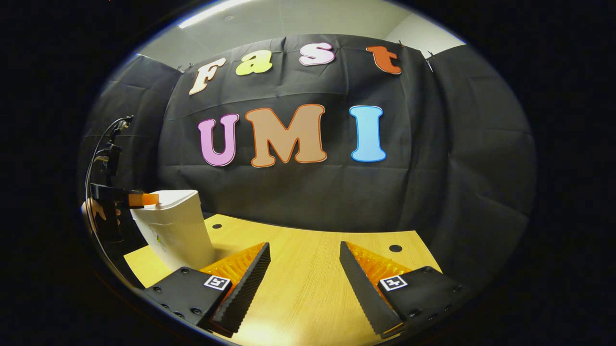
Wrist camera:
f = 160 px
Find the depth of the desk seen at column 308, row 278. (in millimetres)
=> 394 millimeters
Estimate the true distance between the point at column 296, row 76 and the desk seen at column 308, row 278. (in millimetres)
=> 959 millimeters
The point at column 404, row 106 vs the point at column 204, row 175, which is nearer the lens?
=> the point at column 404, row 106
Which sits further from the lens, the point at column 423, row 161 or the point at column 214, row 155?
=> the point at column 214, row 155
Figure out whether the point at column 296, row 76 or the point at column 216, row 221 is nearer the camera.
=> the point at column 296, row 76
